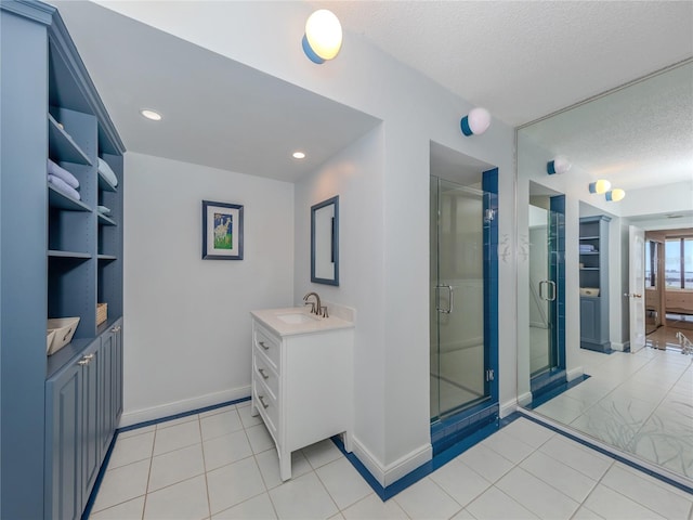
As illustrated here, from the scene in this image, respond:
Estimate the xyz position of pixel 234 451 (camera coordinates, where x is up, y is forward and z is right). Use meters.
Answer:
(-1.35, 1.83, -0.79)

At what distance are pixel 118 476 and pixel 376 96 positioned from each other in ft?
9.23

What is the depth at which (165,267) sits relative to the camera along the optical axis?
225cm

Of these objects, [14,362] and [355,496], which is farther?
[355,496]

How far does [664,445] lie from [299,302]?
3.01 metres

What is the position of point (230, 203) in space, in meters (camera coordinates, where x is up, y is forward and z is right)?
(0.55, 2.51, -1.13)

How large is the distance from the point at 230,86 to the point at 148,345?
6.93ft

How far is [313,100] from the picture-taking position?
142 centimetres

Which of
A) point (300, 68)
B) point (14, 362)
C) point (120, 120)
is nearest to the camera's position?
point (14, 362)

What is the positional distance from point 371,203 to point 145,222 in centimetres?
191

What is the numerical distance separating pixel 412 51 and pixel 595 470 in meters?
2.93

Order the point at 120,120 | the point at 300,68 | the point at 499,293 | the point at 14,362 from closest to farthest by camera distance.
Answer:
the point at 14,362 → the point at 300,68 → the point at 120,120 → the point at 499,293

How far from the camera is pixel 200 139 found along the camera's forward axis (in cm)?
189

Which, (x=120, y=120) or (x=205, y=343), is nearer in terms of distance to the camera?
(x=120, y=120)

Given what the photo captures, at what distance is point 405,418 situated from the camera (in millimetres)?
1672

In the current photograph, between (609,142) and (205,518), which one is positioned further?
(609,142)

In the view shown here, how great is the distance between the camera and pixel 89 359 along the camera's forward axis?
130 cm

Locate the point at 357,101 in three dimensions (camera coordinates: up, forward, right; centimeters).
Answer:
(92, 150, 7)

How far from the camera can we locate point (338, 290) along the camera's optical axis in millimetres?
2051

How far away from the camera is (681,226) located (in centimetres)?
206

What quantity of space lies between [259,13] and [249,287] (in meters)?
2.10

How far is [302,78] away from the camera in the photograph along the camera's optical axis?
1.33 m

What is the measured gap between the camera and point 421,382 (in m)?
1.76
